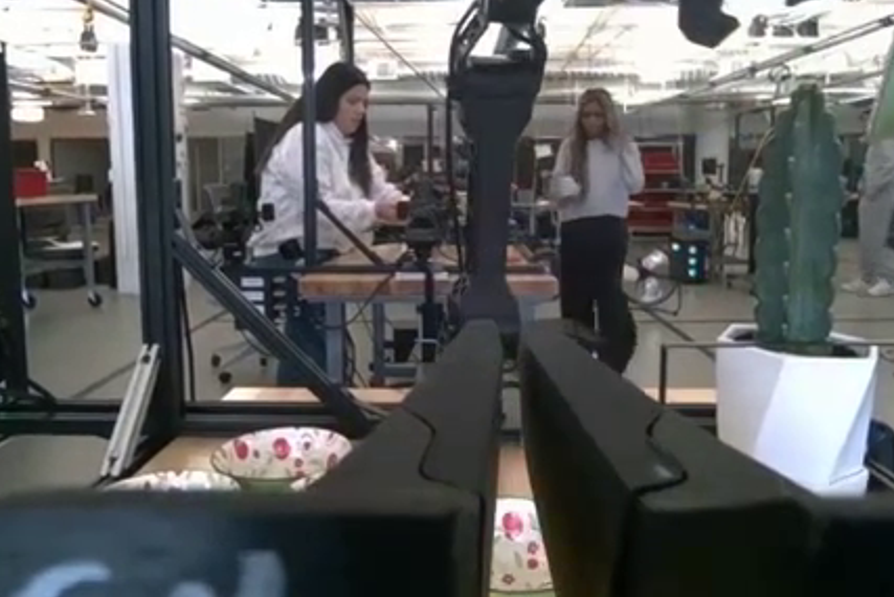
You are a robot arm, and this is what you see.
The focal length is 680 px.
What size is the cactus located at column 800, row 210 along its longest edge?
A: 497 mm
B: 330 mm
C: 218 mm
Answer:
C
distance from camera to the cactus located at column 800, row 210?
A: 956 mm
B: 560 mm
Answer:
B
